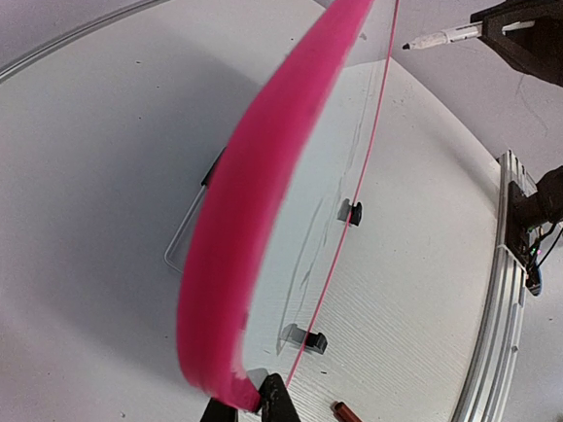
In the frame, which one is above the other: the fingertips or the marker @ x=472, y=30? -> the marker @ x=472, y=30
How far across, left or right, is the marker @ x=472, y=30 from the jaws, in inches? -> 5.8 to the right
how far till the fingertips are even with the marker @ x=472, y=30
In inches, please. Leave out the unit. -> 5.6
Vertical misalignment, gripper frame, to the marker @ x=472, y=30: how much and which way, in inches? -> 5.1 up
